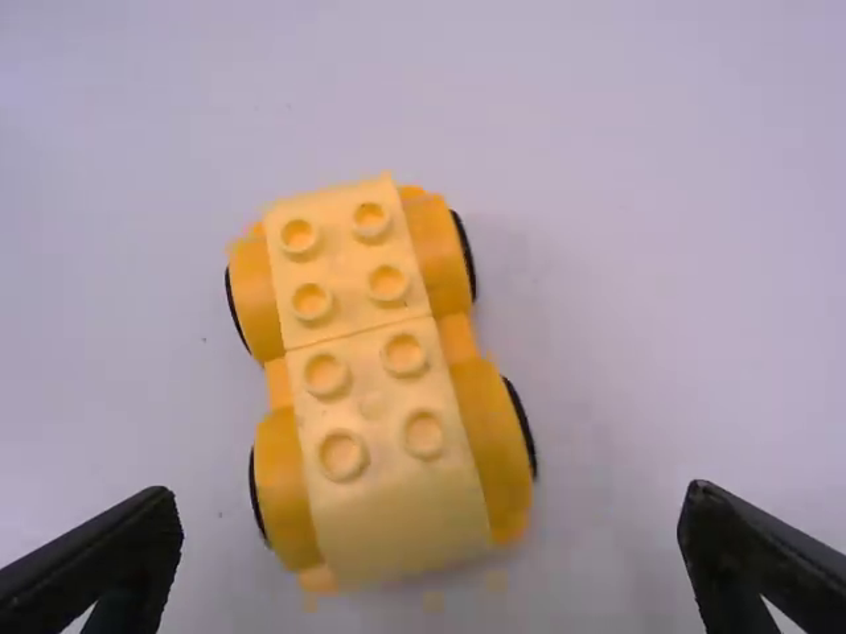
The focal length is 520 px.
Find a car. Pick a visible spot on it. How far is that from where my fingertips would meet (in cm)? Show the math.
Where the fingertips would meet: at (428, 513), depth ≈ 9.5 cm
Car: at (382, 436), depth ≈ 9.7 cm
Forward = object depth - fingertip depth = 9.7 - 9.5 = 0.2 cm
Right of the fingertips ≈ -0.9 cm
Down from the fingertips ≈ -1.4 cm
Total distance = √(forward² + right² + down²) = √(0.2² + (-0.9)² + (-1.4)²) = 1.7 cm
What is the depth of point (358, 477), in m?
0.10
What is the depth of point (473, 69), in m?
0.18
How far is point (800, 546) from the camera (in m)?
0.07
